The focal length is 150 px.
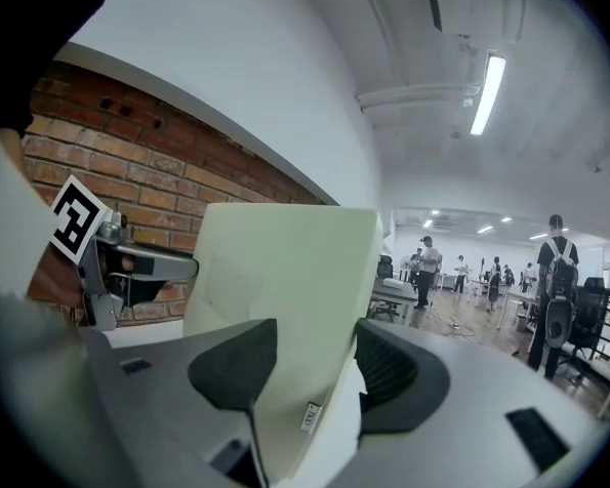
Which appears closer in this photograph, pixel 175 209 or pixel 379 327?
pixel 379 327

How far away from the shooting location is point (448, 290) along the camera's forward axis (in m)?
3.64

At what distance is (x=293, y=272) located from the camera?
0.10 metres

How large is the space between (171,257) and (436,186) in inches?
134.41

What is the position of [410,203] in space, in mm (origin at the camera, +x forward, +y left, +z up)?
(2463, -1934, 753)

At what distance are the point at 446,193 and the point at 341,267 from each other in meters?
3.31

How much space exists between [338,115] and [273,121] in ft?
2.59

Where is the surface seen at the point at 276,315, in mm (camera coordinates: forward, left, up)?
(101, 20, -49)

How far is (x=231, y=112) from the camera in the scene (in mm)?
385

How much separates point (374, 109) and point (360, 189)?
105.5 centimetres

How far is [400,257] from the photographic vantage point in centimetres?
454.7

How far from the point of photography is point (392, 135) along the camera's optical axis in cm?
202.5

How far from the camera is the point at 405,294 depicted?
1.30 metres

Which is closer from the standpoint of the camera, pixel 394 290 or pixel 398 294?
pixel 398 294

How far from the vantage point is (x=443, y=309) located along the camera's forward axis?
278.3 centimetres

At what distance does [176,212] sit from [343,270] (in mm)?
568

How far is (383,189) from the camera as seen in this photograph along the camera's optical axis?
2.74 meters

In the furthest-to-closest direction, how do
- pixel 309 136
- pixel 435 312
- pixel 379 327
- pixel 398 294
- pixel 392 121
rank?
pixel 435 312, pixel 392 121, pixel 398 294, pixel 309 136, pixel 379 327

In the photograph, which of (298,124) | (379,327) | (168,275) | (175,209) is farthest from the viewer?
(298,124)

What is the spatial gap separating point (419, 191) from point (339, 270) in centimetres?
323.8

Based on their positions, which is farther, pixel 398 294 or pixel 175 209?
pixel 398 294

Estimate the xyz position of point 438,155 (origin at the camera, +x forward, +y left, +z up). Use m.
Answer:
(2.089, -2.455, 1.669)

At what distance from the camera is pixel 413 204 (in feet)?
7.98
